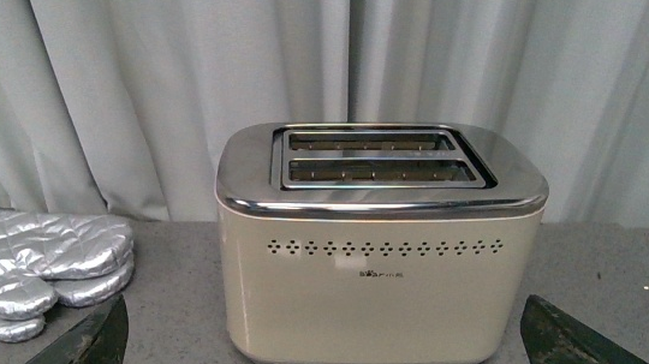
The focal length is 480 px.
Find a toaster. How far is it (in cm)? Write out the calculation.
Location: (377, 242)
Endpoints: (221, 246), (531, 246)
Size in pixels = 531 - 221 = 310 px
True size: about 23.1 cm
Distance = focal length * true size / size in pixels = 480 * 23.1 / 310 = 35.8 cm
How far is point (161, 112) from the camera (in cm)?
59.0
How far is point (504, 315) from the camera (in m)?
0.391
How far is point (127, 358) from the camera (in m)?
0.441
